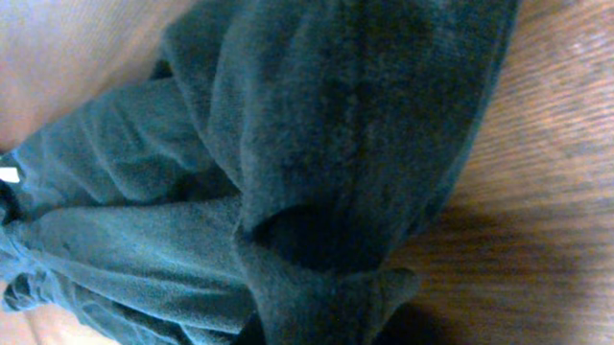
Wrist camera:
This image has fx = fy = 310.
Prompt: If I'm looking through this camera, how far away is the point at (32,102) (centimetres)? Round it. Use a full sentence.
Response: The point at (32,102) sits 26 centimetres from the camera.

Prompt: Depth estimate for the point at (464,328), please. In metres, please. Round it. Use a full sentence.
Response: Relative to the camera, the point at (464,328) sits at a depth of 0.08 metres.

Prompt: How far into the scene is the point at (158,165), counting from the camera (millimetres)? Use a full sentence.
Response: The range from the camera to the point at (158,165) is 138 millimetres.

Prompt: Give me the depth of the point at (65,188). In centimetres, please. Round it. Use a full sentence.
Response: The camera is separated from the point at (65,188) by 22 centimetres.

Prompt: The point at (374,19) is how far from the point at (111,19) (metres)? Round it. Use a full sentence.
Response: The direct distance between the point at (111,19) and the point at (374,19) works out to 0.14 metres.

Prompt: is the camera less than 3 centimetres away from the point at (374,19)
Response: Nope

